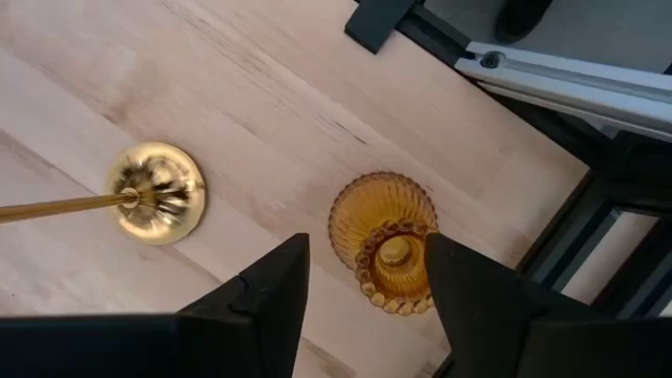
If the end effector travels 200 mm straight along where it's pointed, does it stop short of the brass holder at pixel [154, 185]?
no
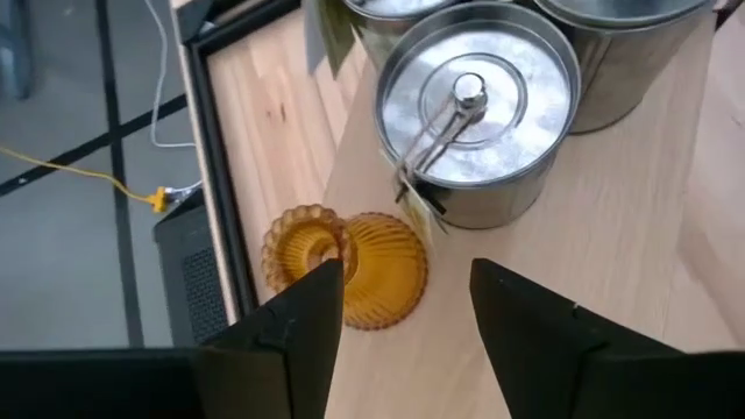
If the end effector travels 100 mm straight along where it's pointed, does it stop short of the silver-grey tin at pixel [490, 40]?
no
